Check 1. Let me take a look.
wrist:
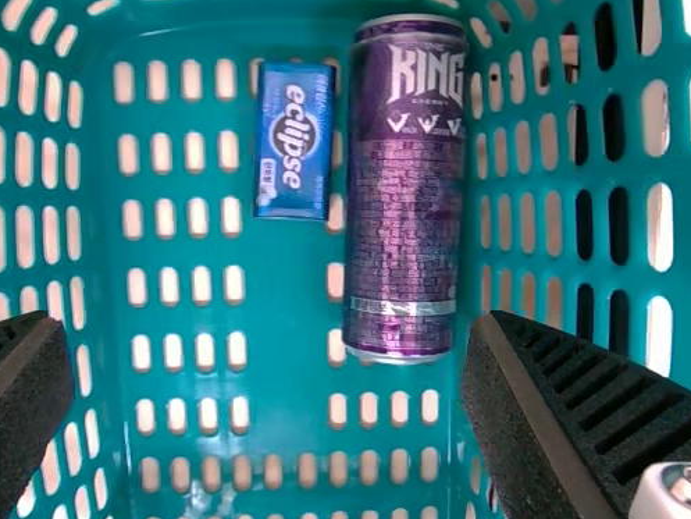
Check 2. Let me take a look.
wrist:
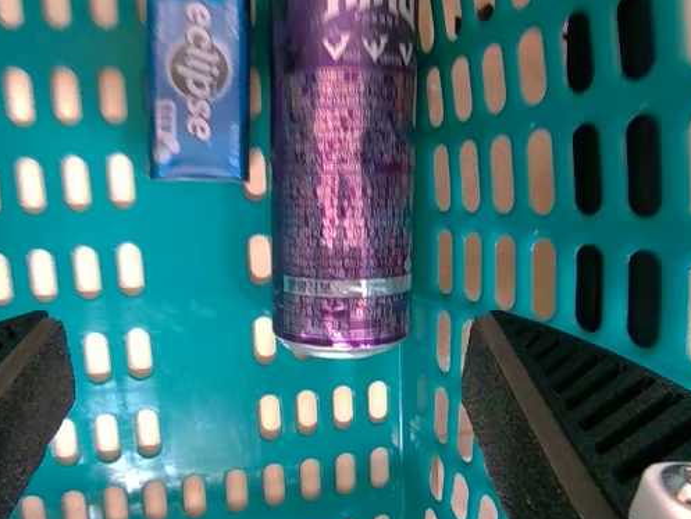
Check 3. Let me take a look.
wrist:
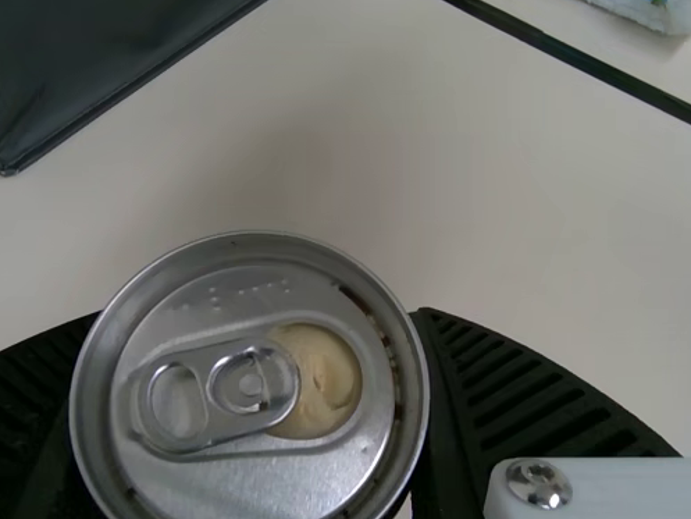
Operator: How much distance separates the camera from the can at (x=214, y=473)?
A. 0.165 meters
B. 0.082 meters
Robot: B. 0.082 meters
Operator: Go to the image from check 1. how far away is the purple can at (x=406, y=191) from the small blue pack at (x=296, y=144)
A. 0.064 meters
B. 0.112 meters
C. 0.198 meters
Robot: A. 0.064 meters
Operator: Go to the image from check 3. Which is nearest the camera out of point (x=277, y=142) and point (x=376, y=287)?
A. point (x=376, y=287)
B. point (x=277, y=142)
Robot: A. point (x=376, y=287)
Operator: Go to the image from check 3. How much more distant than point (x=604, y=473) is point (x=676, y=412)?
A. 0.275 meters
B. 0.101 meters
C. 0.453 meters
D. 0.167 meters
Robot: D. 0.167 meters
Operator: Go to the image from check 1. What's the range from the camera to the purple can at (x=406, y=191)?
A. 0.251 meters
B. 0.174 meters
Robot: A. 0.251 meters
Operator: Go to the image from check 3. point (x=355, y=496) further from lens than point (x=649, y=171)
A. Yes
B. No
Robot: B. No
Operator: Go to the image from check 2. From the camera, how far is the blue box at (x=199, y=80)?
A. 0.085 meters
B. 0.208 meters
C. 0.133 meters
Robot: B. 0.208 meters
